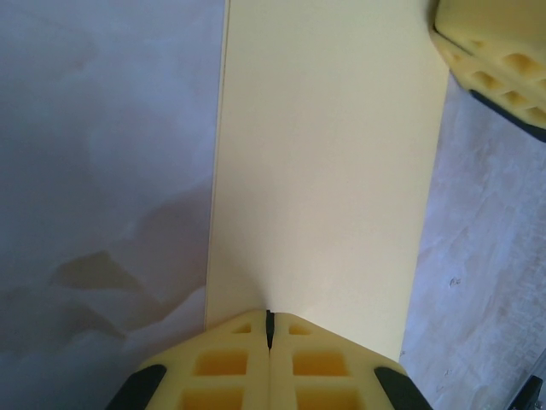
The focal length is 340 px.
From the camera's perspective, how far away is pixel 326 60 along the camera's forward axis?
0.086 metres

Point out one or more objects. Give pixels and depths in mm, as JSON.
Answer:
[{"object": "sheet", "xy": [324, 171], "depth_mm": 96}]

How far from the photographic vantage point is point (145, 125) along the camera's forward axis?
63 millimetres

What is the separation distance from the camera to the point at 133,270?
0.223ft

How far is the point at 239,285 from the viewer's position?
86 mm

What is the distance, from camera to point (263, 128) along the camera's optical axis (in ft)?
0.260

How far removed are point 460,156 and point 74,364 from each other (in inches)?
6.19

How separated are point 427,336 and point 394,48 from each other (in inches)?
5.63

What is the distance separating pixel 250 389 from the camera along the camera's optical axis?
57mm

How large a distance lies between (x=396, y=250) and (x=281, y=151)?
0.073 m

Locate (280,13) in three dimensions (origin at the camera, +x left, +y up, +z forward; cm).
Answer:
(-0.3, 4.4, 7.5)

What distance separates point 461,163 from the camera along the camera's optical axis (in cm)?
15.0

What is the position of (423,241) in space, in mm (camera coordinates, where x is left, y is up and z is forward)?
(-68, -14, 145)

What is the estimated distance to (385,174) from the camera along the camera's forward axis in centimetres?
11.5

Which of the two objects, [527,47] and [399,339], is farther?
[399,339]

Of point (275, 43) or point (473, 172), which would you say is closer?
point (275, 43)

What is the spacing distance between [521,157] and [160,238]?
221 millimetres

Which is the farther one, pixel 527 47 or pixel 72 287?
pixel 527 47
